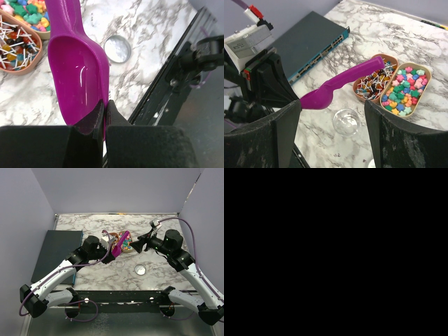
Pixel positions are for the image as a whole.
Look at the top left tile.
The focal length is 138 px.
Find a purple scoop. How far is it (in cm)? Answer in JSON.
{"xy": [75, 70], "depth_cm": 15.6}
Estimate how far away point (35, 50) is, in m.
0.301
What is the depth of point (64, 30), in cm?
11.4
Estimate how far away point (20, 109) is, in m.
0.301
